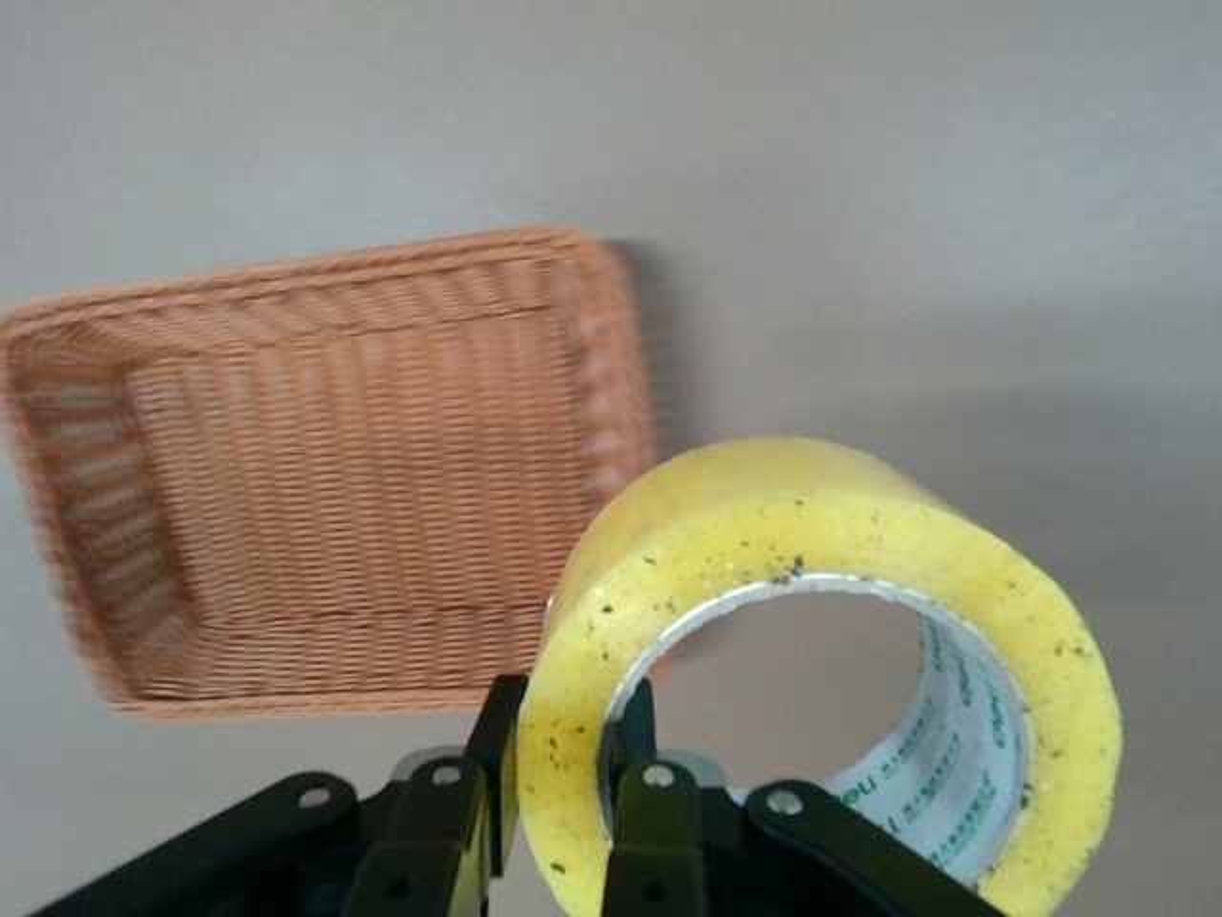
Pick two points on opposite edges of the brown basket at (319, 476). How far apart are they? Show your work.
Actual span ~ 24.1 cm
Opposite edges: (306, 261), (370, 709)
Span in the image = sqrt((370 - 306)**2 + (709 - 261)**2) = 453 px
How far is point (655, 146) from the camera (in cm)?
38.0
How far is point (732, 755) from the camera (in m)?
0.458
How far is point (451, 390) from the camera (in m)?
0.421
